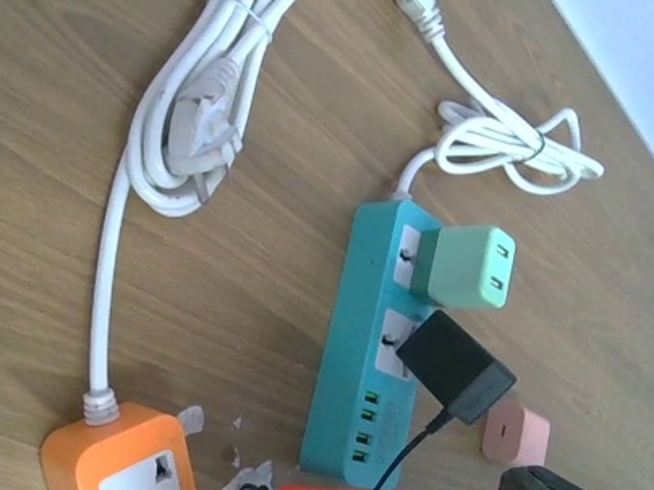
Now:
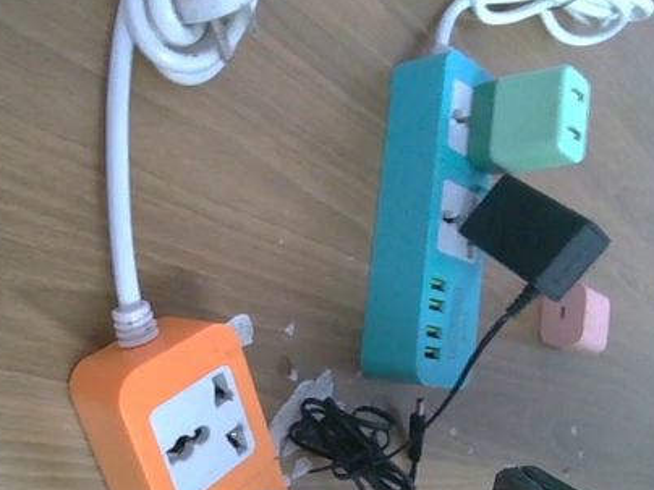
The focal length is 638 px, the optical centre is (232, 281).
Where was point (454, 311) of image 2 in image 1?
[385, 421]
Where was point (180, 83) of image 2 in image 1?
[165, 215]
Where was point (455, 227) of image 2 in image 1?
[393, 349]
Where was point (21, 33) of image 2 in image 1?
[43, 171]
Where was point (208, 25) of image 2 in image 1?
[190, 176]
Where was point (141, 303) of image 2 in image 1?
[108, 390]
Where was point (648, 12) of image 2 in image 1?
[598, 172]
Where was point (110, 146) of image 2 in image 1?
[101, 263]
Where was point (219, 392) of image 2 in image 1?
[161, 470]
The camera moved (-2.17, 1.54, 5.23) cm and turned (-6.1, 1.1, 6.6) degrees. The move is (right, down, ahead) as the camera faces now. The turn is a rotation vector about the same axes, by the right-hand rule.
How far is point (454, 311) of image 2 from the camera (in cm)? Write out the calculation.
Match in image 1: (385, 421)
Lens distortion: small
Without the rotation = (385, 421) rotated by (6.1, -1.1, -6.6) degrees = (381, 334)
Disparity in x = 381 - 454 = -73 px
Pixels from centre = 381 - 232 = 149 px
Depth = (focal length · move right - pixels from centre · move ahead) / disparity = (638 · (-2.17) - 149 · 5.23) / (-73) = (-1384.46 - 779.27) / (-73) = -2163.73 / (-73) = 29.6 cm
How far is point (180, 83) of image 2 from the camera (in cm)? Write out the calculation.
Match in image 1: (165, 215)
Lens distortion: small
Without the rotation = (165, 215) rotated by (6.1, -1.1, -6.6) degrees = (140, 154)
Disparity in y = 154 - 83 = 71 px
Pixels from centre = 154 - 281 = -127 px
Depth = (focal length · move down - pixels from centre · move ahead) / disparity = (638 · 1.54 - (-127) · 5.23) / 71 = (982.52 - (-664.21)) / 71 = 1646.73 / 71 = 23.2 cm
